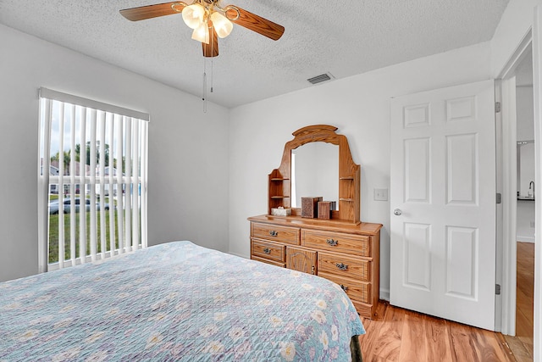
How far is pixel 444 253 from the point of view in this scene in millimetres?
2182

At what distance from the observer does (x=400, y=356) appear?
1.75m

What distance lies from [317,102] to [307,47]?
931mm

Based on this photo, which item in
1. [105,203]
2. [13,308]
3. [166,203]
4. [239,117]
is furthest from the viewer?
[239,117]

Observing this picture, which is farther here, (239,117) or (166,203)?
(239,117)

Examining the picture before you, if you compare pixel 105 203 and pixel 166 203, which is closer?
pixel 105 203

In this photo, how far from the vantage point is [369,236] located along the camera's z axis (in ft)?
7.30

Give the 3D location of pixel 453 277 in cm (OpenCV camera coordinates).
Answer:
(160, 85, 214)

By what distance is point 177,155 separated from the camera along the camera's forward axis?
10.5 ft

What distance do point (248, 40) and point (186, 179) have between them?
193cm

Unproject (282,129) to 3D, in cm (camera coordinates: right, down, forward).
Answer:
(16, -72, 341)

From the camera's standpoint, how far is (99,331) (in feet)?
3.06

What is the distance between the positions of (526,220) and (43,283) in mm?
6499

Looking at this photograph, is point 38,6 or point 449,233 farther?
point 449,233

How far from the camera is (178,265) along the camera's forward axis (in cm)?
163

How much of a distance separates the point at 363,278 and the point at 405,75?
2.09 m

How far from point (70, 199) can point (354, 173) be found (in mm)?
2845

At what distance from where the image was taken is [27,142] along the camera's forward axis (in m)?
2.04

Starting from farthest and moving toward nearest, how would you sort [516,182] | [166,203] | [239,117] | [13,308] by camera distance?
[239,117] > [166,203] > [516,182] > [13,308]

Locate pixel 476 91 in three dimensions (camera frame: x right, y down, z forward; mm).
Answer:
(1734, -758, 2057)

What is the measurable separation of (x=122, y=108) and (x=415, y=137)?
2.99m

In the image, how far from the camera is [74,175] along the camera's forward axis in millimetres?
2287

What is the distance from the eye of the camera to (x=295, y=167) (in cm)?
323
